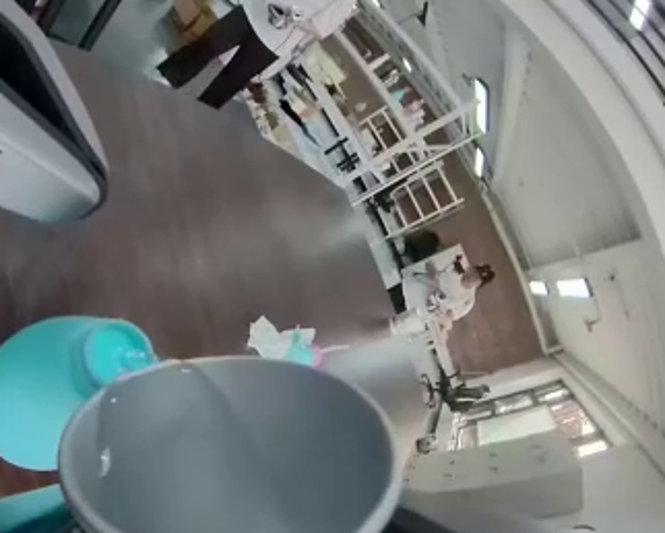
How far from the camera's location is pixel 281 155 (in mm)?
741

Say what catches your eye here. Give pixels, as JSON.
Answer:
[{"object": "teal container", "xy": [44, 399]}, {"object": "cup", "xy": [230, 498]}]

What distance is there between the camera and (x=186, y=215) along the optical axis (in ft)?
1.166

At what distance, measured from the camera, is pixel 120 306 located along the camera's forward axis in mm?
225

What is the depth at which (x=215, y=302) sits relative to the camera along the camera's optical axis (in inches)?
13.16

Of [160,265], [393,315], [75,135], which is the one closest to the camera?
[75,135]

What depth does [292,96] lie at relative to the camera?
2.962 metres

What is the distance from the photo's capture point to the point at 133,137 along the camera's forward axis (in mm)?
332

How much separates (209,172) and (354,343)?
418mm

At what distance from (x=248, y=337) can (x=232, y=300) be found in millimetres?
50

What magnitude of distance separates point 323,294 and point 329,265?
0.342ft

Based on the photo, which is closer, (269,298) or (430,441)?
(269,298)

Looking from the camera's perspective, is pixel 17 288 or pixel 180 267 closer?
pixel 17 288

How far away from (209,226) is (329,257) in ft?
1.179

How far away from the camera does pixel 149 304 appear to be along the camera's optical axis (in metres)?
0.252

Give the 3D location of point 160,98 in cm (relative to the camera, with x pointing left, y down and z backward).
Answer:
(24.6, -27.7, -42.1)

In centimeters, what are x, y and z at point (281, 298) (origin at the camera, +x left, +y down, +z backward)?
(7.4, 4.7, -46.1)

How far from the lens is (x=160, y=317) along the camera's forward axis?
0.258m
